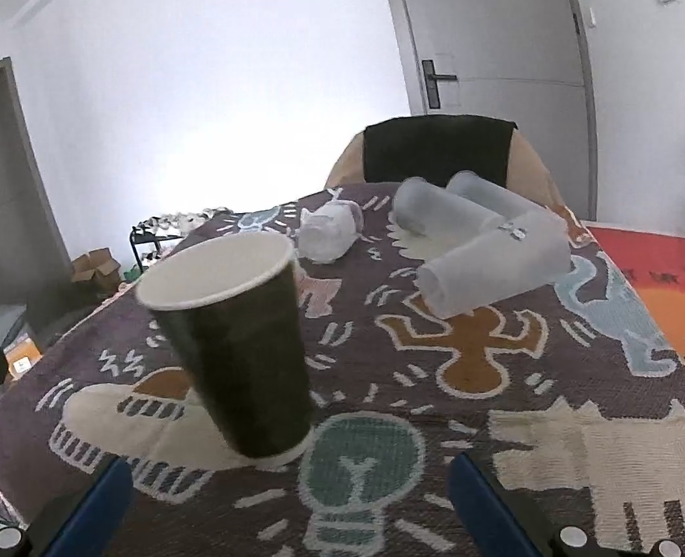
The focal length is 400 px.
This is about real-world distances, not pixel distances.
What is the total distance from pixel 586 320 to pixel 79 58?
9.397ft

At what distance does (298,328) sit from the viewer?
0.713ft

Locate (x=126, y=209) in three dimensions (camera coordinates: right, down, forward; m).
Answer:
(-1.401, -0.503, 2.354)

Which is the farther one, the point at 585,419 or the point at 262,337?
the point at 585,419

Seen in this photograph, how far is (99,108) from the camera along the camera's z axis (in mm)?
2042

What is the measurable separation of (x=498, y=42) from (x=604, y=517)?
1897mm

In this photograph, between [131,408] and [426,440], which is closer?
[426,440]

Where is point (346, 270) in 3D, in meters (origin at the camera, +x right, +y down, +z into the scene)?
(0.005, -0.011, 0.515)

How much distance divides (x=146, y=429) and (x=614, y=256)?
610 millimetres

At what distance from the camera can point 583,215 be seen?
172.6cm

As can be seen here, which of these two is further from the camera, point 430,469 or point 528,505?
point 430,469

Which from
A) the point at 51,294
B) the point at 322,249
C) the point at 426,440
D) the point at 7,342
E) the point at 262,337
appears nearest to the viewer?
the point at 262,337

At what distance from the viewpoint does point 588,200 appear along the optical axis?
5.545 feet

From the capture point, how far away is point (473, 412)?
258mm

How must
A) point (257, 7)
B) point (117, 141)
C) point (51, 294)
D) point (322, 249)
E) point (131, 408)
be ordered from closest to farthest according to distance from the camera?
point (131, 408), point (322, 249), point (257, 7), point (117, 141), point (51, 294)

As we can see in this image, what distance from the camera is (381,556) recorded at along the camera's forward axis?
17.2cm

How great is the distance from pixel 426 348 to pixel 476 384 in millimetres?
63

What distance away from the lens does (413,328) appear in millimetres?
368

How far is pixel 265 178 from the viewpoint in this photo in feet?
6.80

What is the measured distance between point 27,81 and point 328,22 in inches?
87.29

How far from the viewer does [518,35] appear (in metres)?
1.46

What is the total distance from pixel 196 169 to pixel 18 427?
2065mm

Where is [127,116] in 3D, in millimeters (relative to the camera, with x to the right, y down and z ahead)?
(-1246, -1043, 2045)
